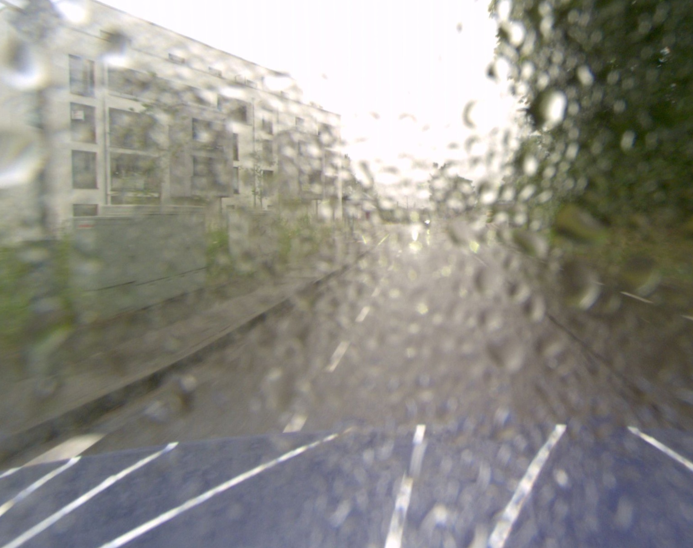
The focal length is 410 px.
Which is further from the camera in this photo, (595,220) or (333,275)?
(595,220)

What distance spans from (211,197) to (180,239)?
97.5 ft

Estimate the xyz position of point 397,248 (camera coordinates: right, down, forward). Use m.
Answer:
(2.66, -1.27, 20.55)

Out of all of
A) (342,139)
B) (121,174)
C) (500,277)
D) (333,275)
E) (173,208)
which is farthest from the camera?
(342,139)

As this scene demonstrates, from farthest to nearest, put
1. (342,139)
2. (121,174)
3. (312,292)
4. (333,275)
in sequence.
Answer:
1. (342,139)
2. (121,174)
3. (333,275)
4. (312,292)

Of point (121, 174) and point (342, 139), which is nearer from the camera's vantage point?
point (121, 174)

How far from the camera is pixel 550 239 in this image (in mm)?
18735

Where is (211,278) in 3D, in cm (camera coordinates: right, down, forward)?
(-263, 3, 918)

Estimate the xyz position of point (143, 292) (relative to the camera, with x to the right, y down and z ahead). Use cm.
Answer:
(-304, 24, 721)

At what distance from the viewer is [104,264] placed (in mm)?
6421

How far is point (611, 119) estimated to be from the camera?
13.7 meters

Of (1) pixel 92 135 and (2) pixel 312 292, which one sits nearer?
(2) pixel 312 292

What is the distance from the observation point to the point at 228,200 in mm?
37403

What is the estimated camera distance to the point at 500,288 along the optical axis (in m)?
8.70

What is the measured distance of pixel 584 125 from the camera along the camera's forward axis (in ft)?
43.3

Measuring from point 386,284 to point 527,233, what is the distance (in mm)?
16595

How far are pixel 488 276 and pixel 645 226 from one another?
7.19 m

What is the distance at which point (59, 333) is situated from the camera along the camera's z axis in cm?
611

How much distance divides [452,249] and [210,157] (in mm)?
22706

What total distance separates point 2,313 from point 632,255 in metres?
13.5

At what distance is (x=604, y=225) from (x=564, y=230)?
3721mm

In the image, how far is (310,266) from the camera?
13232 millimetres

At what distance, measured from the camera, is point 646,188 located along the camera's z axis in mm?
9542
